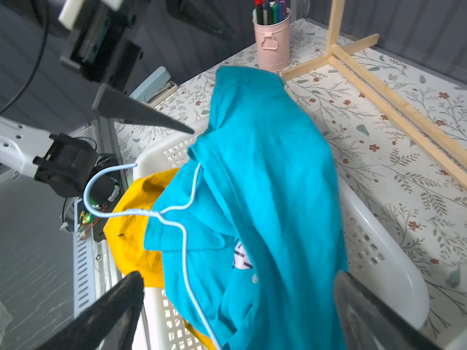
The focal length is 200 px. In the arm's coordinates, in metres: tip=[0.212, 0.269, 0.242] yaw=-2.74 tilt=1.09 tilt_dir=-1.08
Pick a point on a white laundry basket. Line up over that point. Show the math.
White laundry basket: pixel (378, 236)
Spot straight below the gripper: (256, 296)
Error right in the image ~ 0.124 m
Error up in the image ~ 0.055 m
Image right, in the arm's axes = (cos(yaw), sin(yaw)) = (cos(-2.74), sin(-2.74)) = (-0.920, -0.391)
Image up, in the arm's axes = (-sin(yaw), cos(yaw)) = (0.391, -0.920)
Move = error right * image right + error up * image up = 0.124 * (-0.920, -0.391) + 0.055 * (0.391, -0.920) = (-0.093, -0.099) m
Goal = tip + move = (0.212, 0.269) + (-0.093, -0.099) = (0.119, 0.170) m
Distance to move = sqrt((-0.093)**2 + (-0.099)**2) = 0.136 m
Already lined up (within 0.02 m)? 0.136 >= 0.02, so no
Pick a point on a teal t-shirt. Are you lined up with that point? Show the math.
Teal t-shirt: pixel (266, 169)
Spot straight below the gripper: (256, 296)
Error right in the image ~ 0.014 m
Error up in the image ~ 0.095 m
Image right, in the arm's axes = (cos(yaw), sin(yaw)) = (cos(-2.74), sin(-2.74)) = (-0.920, -0.391)
Image up, in the arm's axes = (-sin(yaw), cos(yaw)) = (0.391, -0.920)
Move = error right * image right + error up * image up = 0.014 * (-0.920, -0.391) + 0.095 * (0.391, -0.920) = (0.024, -0.093) m
Goal = tip + move = (0.212, 0.269) + (0.024, -0.093) = (0.236, 0.176) m
Distance to move = sqrt(0.024**2 + (-0.093)**2) = 0.096 m
Lined up (within 0.02 m)? 0.096 >= 0.02, so no
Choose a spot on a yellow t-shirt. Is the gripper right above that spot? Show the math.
Yellow t-shirt: pixel (132, 243)
Spot straight below the gripper: (256, 296)
Error right in the image ~ -0.158 m
Error up in the image ~ 0.060 m
Image right, in the arm's axes = (cos(yaw), sin(yaw)) = (cos(-2.74), sin(-2.74)) = (-0.920, -0.391)
Image up, in the arm's axes = (-sin(yaw), cos(yaw)) = (0.391, -0.920)
Move = error right * image right + error up * image up = -0.158 * (-0.920, -0.391) + 0.060 * (0.391, -0.920) = (0.169, 0.007) m
Goal = tip + move = (0.212, 0.269) + (0.169, 0.007) = (0.381, 0.276) m
Distance to move = sqrt(0.169**2 + 0.007**2) = 0.169 m
Lined up (within 0.02 m)? 0.169 >= 0.02, so no
